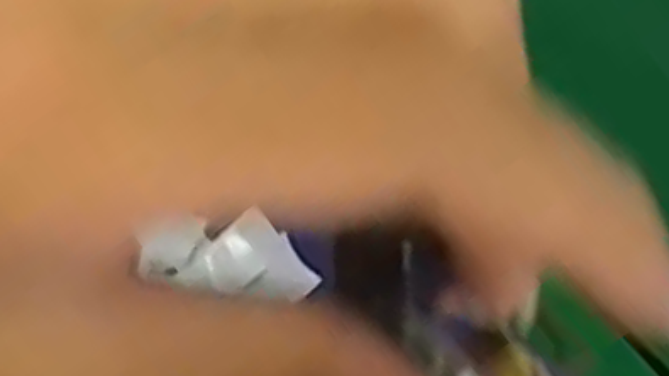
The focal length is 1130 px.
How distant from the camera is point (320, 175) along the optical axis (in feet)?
0.402

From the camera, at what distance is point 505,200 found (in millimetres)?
128

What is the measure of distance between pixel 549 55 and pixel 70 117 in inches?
11.06

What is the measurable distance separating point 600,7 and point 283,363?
0.804 ft

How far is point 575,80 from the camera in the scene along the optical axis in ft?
1.217

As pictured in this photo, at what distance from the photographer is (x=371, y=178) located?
0.124 metres

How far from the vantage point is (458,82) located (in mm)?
127

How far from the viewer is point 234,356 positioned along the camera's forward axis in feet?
0.537

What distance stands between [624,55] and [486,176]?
10.21 inches

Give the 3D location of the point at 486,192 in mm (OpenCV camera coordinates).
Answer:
(17, 1, 128)

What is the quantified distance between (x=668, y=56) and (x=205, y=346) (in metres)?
0.252

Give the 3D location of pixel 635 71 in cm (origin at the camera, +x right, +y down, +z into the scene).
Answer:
(9.6, -3.7, 37.0)

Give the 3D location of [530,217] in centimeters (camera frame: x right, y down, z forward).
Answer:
(2.2, 0.3, 13.0)

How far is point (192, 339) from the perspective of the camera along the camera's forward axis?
0.526ft

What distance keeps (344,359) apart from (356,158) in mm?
51

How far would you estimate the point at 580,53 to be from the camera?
373 millimetres

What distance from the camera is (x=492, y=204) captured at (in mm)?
128
